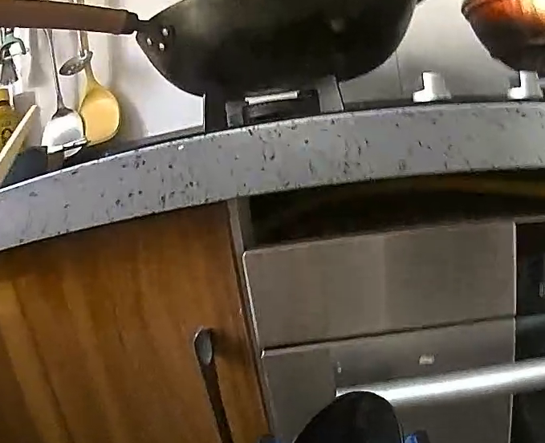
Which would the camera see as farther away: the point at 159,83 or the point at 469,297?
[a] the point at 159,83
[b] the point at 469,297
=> a
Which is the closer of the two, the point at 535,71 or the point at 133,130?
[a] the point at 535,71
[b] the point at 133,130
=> a
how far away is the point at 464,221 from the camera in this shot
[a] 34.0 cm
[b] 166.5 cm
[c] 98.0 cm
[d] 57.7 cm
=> a
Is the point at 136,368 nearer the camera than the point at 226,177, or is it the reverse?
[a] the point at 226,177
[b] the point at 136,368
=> a
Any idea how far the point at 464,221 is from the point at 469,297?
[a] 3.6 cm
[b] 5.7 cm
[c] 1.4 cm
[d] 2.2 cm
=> b
